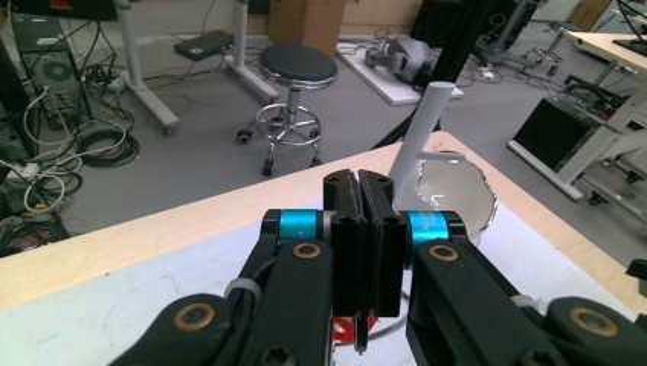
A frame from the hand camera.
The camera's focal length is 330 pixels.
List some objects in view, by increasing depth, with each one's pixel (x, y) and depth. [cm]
1. white cylindrical tube: [435, 96], 26.8 cm
2. black cable: [45, 232], 102.4 cm
3. black cable: [40, 183], 115.3 cm
4. black computer tower: [46, 57], 120.9 cm
5. black round stool: [298, 67], 125.9 cm
6. black cable: [127, 151], 136.4 cm
7. white desk: [611, 139], 163.5 cm
8. black computer tower: [554, 130], 186.8 cm
9. cardboard box: [312, 23], 210.7 cm
10. black box: [203, 46], 211.5 cm
11. black round stool: [548, 54], 341.1 cm

